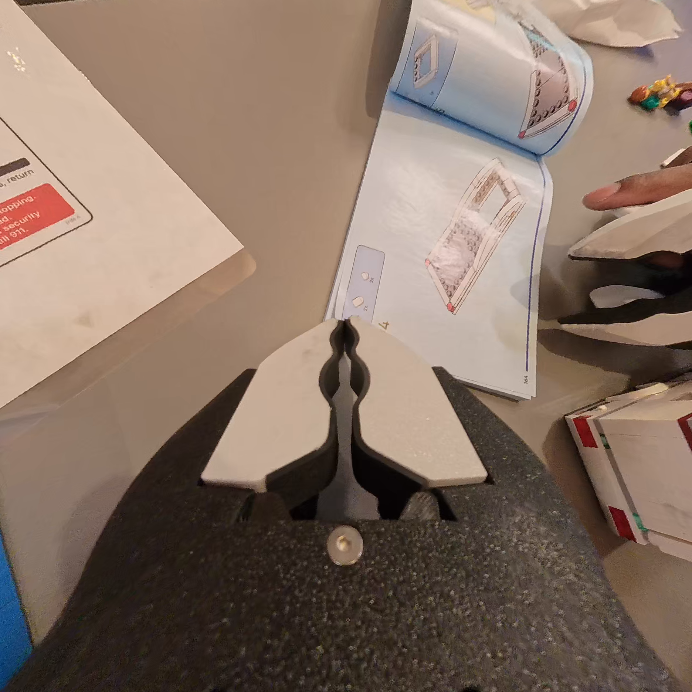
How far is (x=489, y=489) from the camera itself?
2.45 inches

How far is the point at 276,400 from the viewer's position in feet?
0.275

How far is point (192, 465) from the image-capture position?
6.7 centimetres

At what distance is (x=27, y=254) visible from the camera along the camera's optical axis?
13.3 cm

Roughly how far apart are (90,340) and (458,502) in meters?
0.157

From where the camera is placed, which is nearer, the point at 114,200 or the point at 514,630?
the point at 514,630

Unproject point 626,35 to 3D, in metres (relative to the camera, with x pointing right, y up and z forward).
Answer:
(0.270, 0.299, 0.282)

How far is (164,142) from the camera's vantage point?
0.528 feet

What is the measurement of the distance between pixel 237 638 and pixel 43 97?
0.798ft

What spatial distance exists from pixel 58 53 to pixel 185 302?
6.07 inches

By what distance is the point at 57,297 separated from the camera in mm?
133

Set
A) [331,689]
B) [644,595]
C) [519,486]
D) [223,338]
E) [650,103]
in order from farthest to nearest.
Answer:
[650,103] > [644,595] > [223,338] > [519,486] > [331,689]

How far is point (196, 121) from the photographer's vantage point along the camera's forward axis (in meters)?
0.169

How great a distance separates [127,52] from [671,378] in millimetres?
395

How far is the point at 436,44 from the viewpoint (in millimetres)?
168

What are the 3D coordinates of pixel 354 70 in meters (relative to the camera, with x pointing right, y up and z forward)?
(0.006, 0.192, 0.206)

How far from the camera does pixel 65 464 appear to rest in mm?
121

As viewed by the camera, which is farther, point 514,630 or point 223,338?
point 223,338

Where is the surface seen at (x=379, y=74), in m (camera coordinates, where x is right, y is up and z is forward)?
(0.024, 0.194, 0.211)

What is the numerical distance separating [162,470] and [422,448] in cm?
5.8

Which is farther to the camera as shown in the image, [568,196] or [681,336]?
[568,196]

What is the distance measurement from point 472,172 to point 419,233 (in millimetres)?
69

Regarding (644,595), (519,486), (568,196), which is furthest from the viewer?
(568,196)
